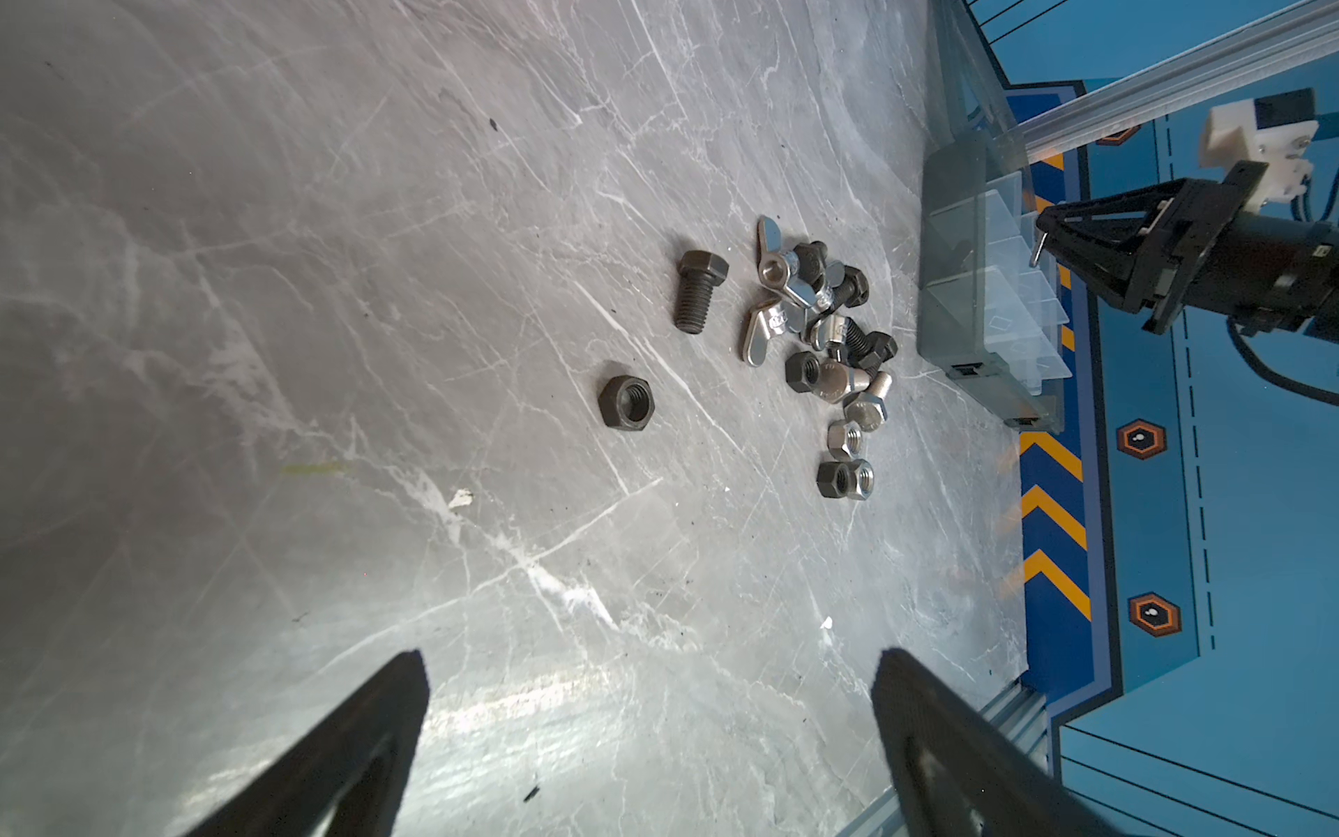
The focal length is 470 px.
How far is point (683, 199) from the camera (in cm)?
23.7
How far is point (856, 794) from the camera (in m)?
0.314
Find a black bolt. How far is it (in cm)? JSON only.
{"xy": [704, 268], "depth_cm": 21.6}
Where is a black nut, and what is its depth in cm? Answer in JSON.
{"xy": [625, 399], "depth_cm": 20.4}
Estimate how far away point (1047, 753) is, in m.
0.612
